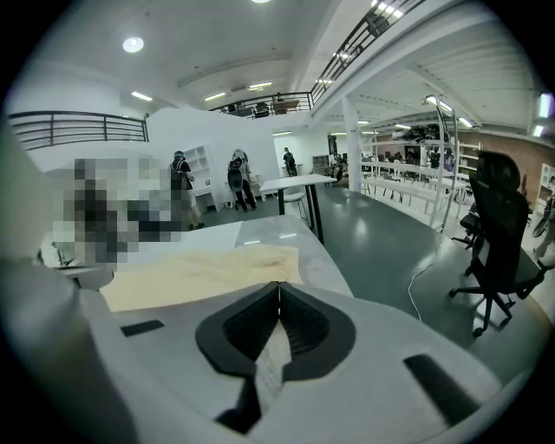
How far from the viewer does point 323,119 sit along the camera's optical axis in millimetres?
4246

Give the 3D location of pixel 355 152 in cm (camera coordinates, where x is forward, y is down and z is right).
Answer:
(274.5, -161.0, 186.9)

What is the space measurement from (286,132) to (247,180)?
4.10 metres

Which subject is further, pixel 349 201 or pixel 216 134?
pixel 216 134

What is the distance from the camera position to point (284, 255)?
290 millimetres

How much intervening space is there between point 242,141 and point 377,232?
3.89 m

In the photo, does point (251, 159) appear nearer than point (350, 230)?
No

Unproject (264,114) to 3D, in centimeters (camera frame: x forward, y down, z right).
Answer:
(464.3, -431.6, -57.2)

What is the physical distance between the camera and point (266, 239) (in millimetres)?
424

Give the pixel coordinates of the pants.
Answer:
[208,269]

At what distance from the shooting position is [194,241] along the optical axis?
496mm

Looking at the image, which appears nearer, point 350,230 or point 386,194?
point 350,230

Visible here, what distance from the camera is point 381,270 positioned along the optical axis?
1.01 m

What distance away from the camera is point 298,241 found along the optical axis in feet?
1.27

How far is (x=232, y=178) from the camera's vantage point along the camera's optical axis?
2615mm

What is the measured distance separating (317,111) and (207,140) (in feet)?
12.62

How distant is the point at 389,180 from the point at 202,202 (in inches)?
207.87

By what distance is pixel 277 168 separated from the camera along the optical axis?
3.82 meters
